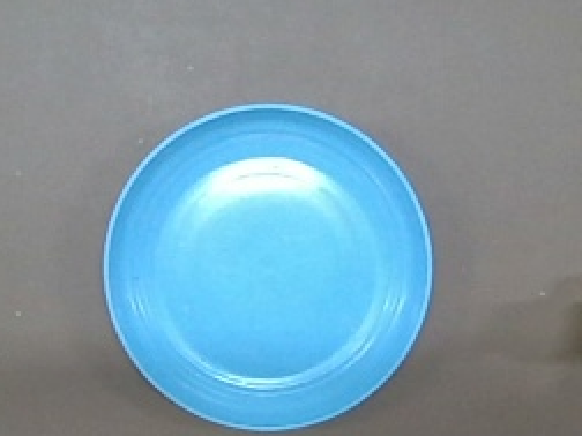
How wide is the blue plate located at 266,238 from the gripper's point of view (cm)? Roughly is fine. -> roughly 20 cm
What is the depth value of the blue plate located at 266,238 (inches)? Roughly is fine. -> roughly 22 in
